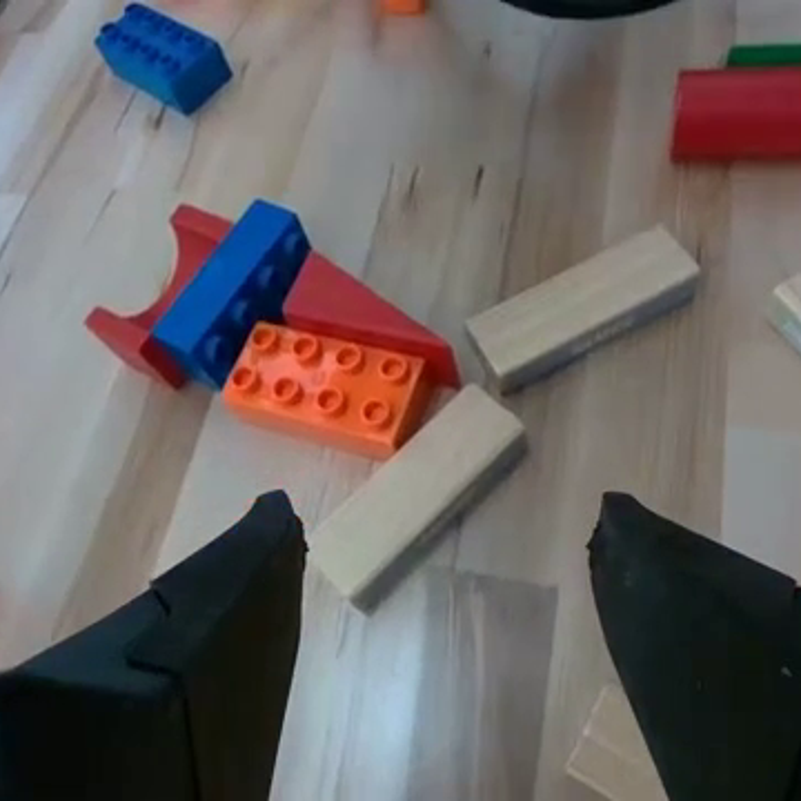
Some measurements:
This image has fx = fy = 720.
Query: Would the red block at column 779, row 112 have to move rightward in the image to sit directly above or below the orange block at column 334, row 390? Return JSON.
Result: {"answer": "no"}
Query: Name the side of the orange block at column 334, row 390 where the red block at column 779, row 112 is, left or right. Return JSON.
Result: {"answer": "right"}
